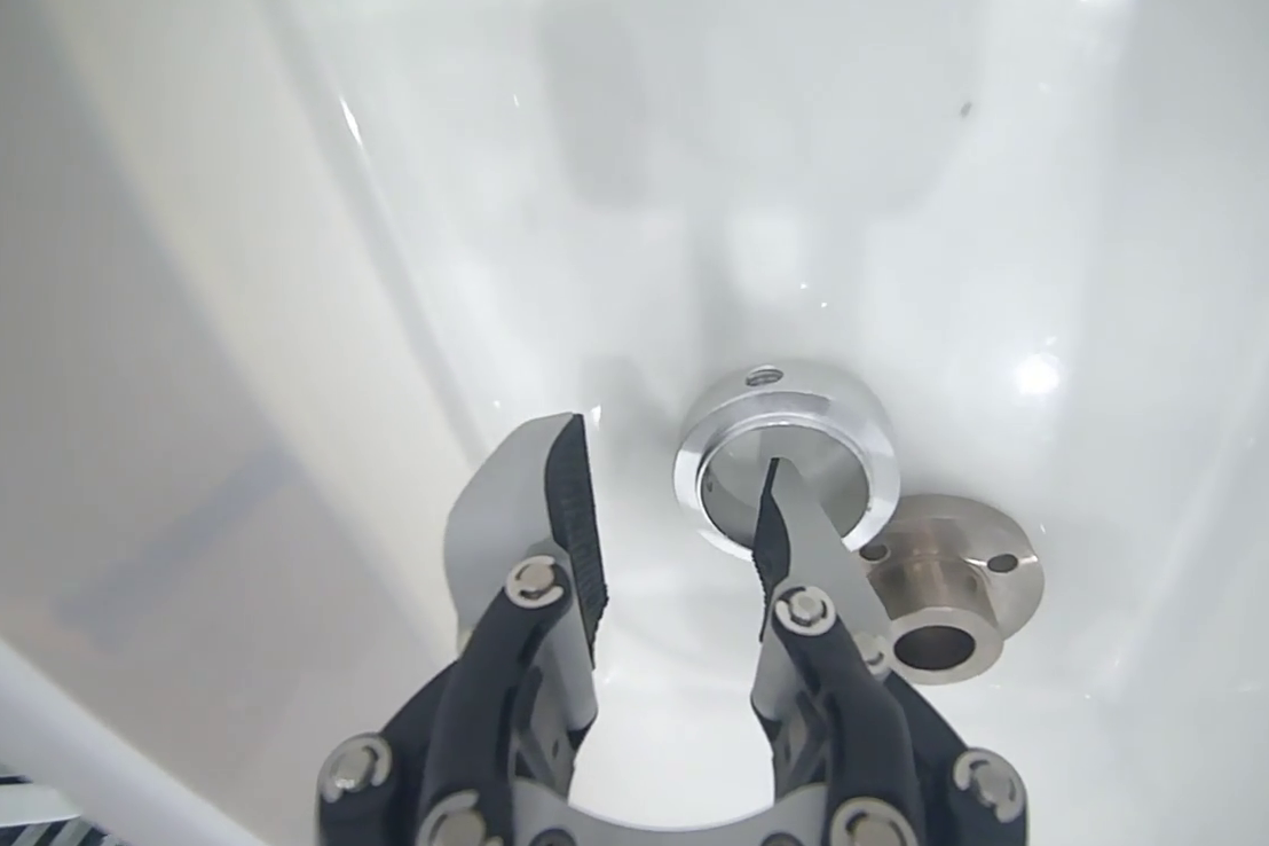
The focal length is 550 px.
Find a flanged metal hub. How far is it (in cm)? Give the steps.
Position in the image: (954, 597)
Opposite edges: (925, 494), (989, 667)
Span in pixels = √((989 − 925)² + (667 − 494)²) = 184 px
Actual span ≈ 4.3 cm
Depth = focal length × actual span / span in pixels = 550 × 4.3 / 184 = 12.9 cm
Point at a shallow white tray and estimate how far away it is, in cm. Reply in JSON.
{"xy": [409, 149], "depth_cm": 10.4}
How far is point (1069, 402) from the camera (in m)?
0.111
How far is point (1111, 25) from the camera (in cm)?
7.5
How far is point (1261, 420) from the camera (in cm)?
10.5
